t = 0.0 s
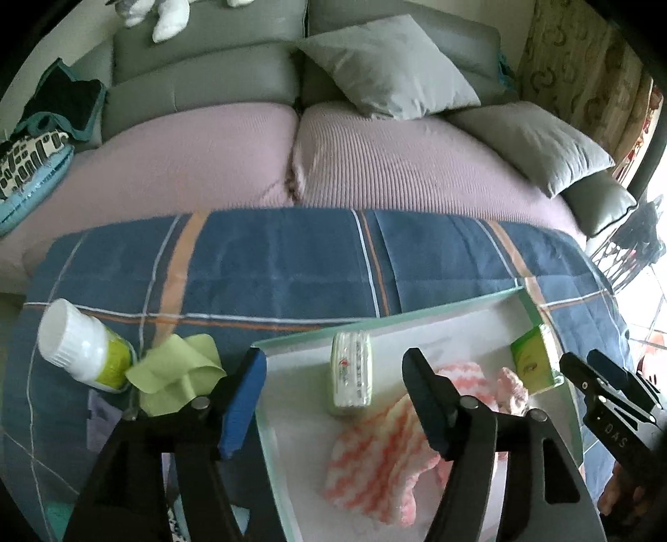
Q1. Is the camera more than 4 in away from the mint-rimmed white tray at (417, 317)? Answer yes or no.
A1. yes

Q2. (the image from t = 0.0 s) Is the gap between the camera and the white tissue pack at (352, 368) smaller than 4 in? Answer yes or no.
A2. no

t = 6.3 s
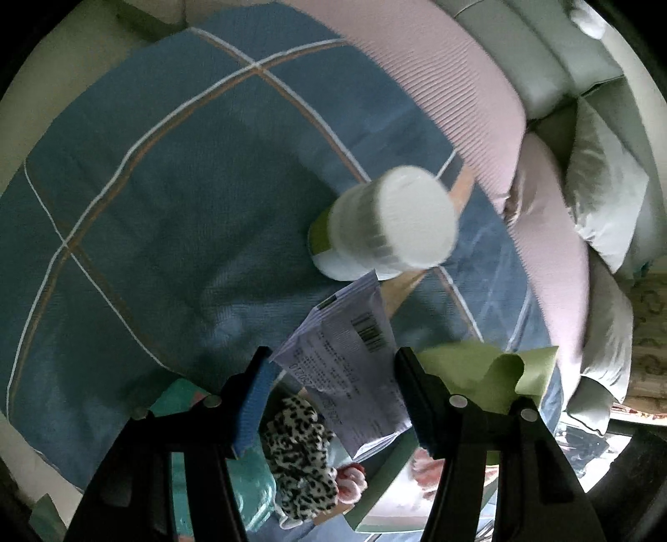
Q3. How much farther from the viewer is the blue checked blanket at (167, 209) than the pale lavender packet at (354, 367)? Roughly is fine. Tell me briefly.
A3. It's 1 in farther away.

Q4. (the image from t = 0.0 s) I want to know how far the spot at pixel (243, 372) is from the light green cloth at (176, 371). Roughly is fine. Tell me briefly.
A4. ~3 in

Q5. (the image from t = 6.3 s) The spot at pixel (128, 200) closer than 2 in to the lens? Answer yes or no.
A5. no

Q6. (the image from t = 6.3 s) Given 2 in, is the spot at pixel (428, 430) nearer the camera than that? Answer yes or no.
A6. no

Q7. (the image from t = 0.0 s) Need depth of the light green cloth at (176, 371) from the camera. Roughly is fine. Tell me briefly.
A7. Approximately 5 in.

